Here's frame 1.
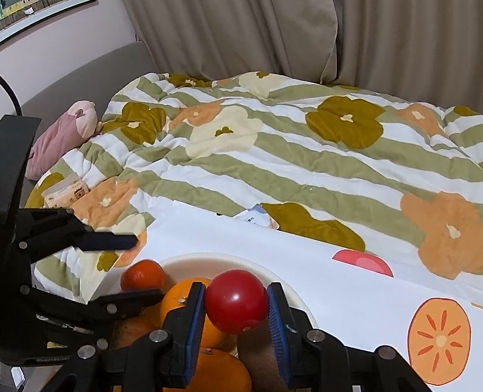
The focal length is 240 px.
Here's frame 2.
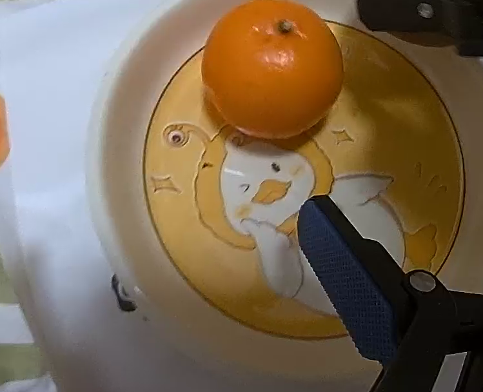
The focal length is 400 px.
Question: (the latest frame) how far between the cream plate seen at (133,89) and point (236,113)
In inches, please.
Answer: 1.9 inches

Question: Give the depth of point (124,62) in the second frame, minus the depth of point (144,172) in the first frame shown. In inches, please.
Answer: -22.5 inches

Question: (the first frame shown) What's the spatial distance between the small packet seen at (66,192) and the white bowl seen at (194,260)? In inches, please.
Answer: 26.3 inches

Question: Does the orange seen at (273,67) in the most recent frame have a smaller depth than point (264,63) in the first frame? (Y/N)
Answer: Y

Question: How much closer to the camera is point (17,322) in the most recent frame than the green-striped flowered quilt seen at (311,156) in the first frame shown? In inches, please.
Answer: 9.7 inches

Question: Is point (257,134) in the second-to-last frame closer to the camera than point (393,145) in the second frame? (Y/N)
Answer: N

